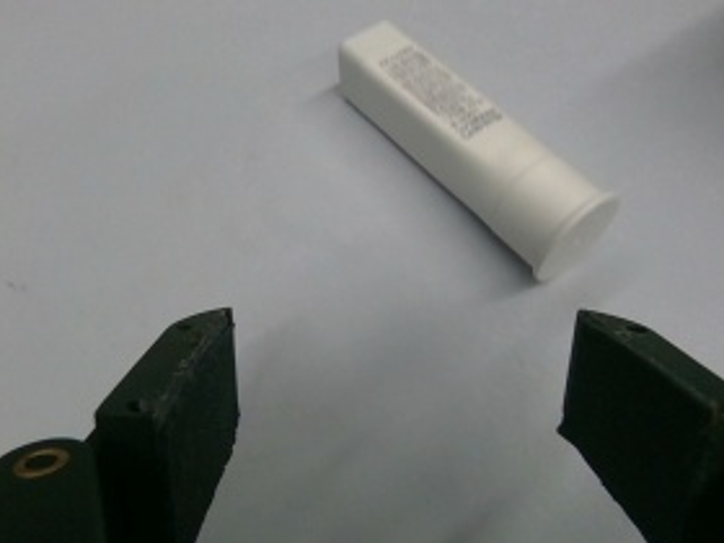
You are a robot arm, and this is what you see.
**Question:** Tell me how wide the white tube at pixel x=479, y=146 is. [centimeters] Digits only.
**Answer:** 2.4

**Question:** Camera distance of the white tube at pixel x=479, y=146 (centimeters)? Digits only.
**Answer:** 14.3

